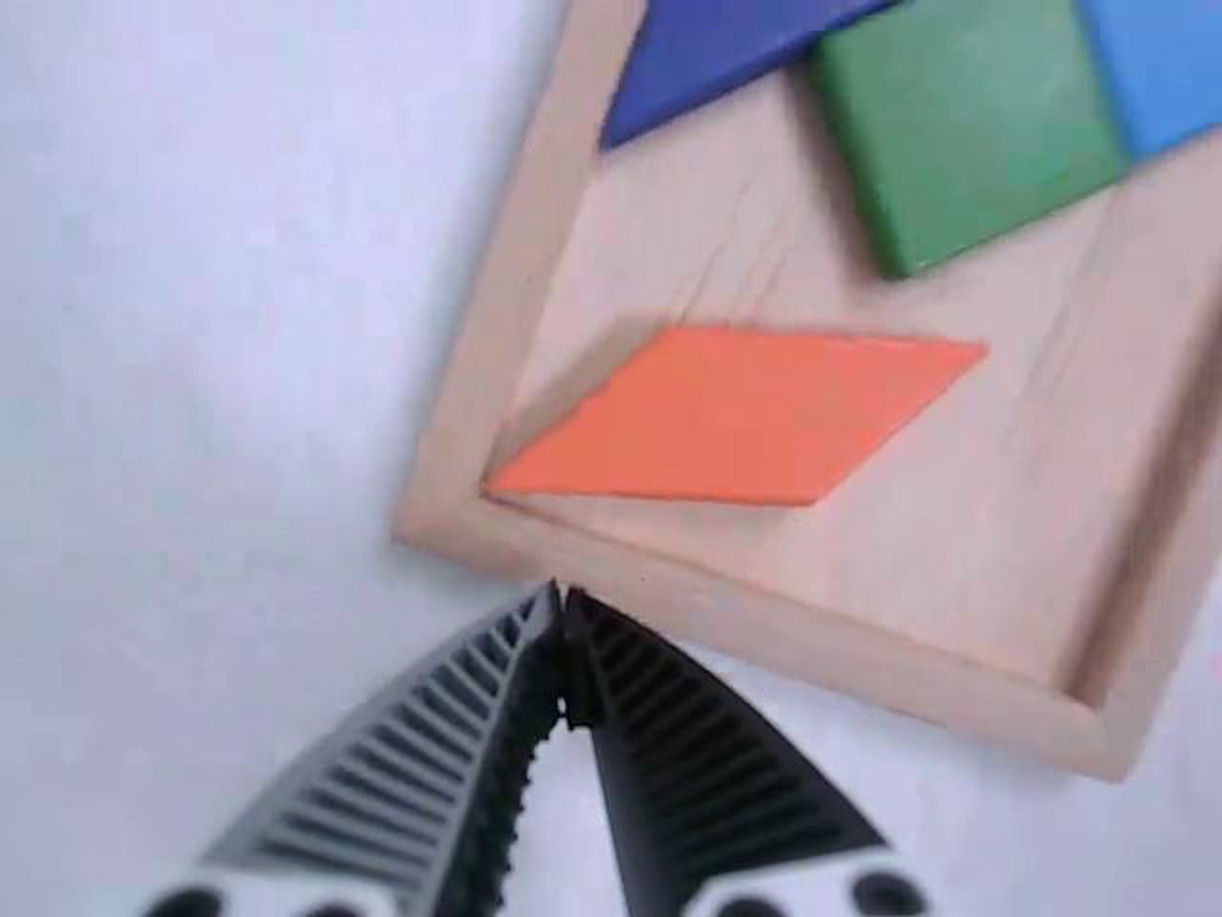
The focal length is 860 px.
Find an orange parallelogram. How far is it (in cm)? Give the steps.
Pixel: (734, 417)
Edges: (732, 504), (741, 328)
Size in the image = sqrt((741 - 732)^2 + (504 - 328)^2) = 176 px
True size: about 2.7 cm
Depth = focal length * true size / size in the image = 860 * 2.7 / 176 = 13.2 cm
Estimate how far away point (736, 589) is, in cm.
13.6
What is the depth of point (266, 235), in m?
0.131
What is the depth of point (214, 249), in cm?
13.1
